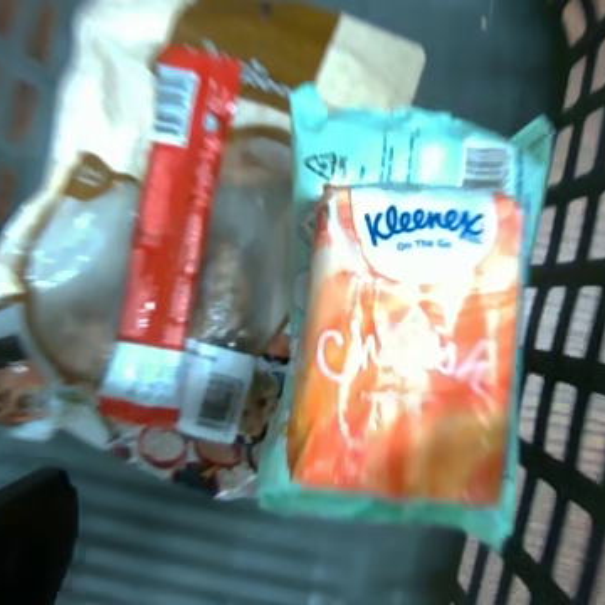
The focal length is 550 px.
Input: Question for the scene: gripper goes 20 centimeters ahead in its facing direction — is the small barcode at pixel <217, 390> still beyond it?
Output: no
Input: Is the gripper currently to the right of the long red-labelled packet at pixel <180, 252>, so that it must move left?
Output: yes
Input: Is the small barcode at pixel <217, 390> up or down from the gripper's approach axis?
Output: down
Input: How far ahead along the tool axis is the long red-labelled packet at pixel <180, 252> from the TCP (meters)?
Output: 0.143 meters
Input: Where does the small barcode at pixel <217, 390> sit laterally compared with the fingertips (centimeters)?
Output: left: 5.8 centimeters
